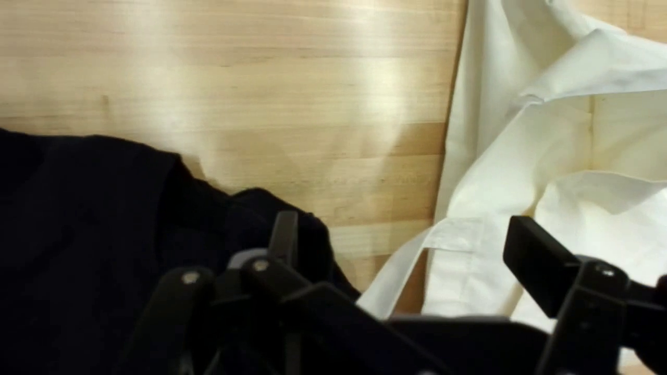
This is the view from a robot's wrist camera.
[INFO] distance between the point at 247,20 and the cream cloth bag at 480,271: 240 mm.
[INFO] camera proximity the cream cloth bag at 480,271 vs the point at 363,93: The cream cloth bag at 480,271.
[INFO] the point at 167,144 depth value: 271 mm.
[INFO] the point at 574,78 depth value: 233 mm.
[INFO] the point at 354,86 distance to camera: 295 mm.
